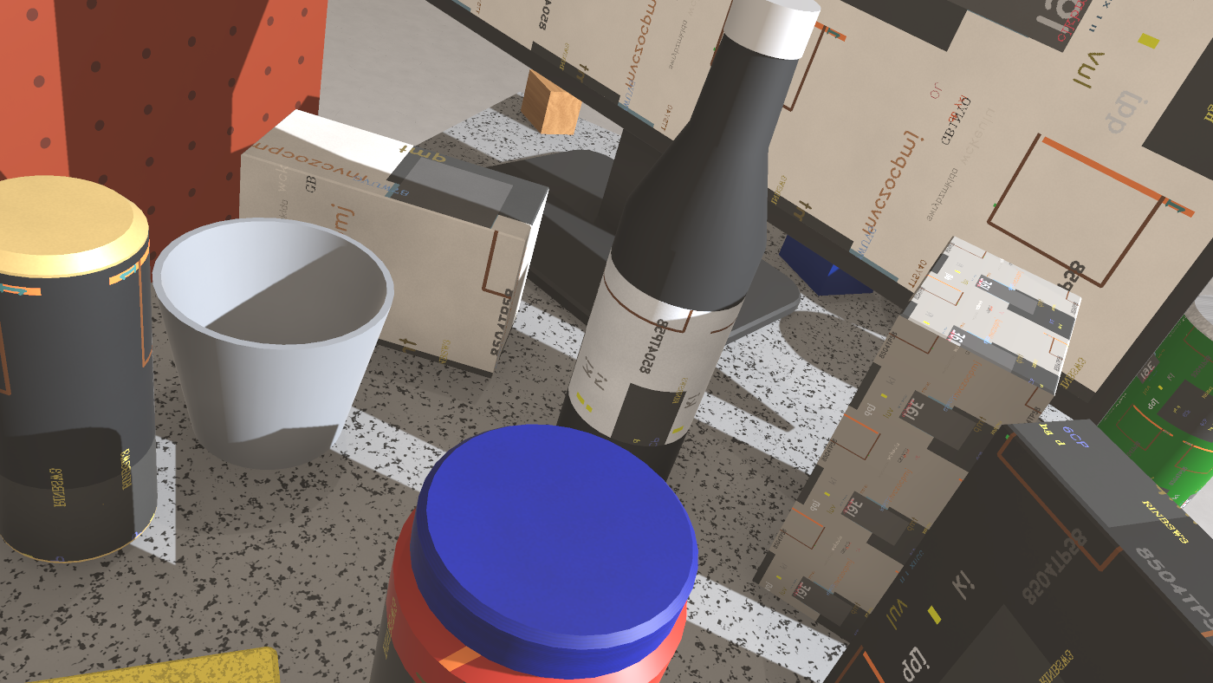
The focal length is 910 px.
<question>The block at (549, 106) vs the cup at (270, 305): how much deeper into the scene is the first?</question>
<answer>~12.0 inches</answer>
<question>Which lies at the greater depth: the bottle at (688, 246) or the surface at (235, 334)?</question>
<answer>the surface at (235, 334)</answer>
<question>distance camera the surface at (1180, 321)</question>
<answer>~19.1 inches</answer>
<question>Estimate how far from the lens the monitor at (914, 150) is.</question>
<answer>~17.9 inches</answer>
